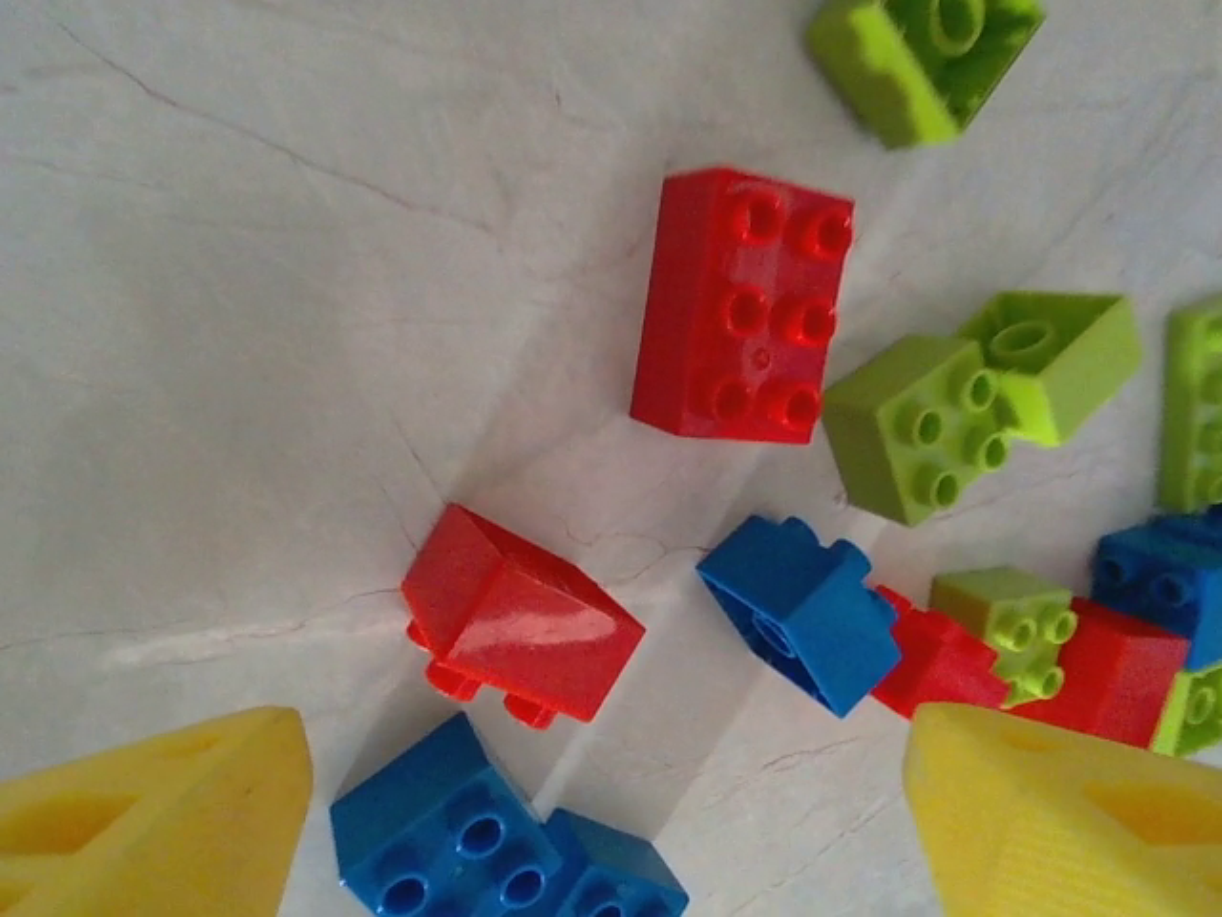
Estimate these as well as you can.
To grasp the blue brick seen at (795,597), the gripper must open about 4.3 centimeters.
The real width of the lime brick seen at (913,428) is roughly 3.7 centimeters.
